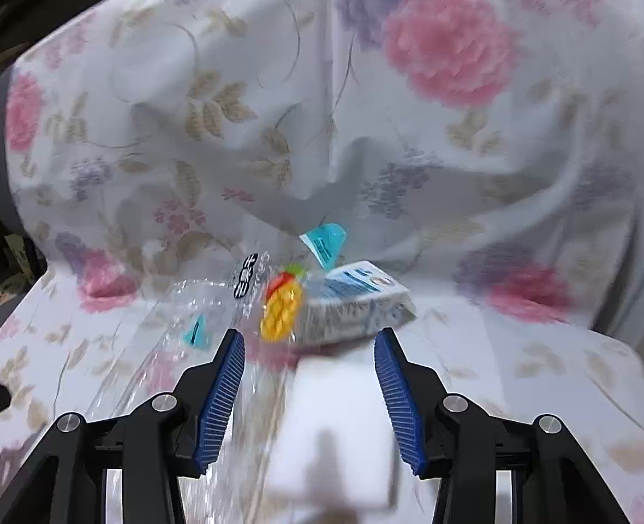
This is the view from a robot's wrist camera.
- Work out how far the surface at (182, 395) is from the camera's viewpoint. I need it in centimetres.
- It's about 8.0 cm away.
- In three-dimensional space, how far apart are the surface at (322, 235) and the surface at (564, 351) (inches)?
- Estimated: 9.4 in.
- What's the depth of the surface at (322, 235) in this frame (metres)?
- Looks like 0.245 m.
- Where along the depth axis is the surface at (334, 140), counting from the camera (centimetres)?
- Looks like 25.4 cm.
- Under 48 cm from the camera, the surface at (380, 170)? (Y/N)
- Y
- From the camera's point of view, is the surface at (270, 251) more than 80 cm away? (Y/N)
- N
